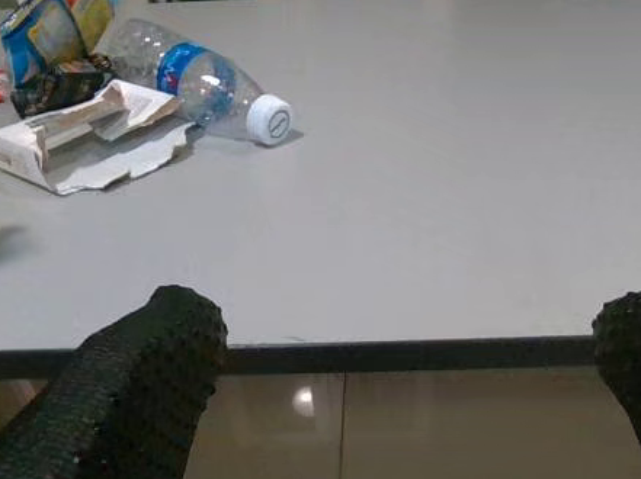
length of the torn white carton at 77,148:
11 centimeters
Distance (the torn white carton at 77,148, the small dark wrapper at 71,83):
8 centimeters
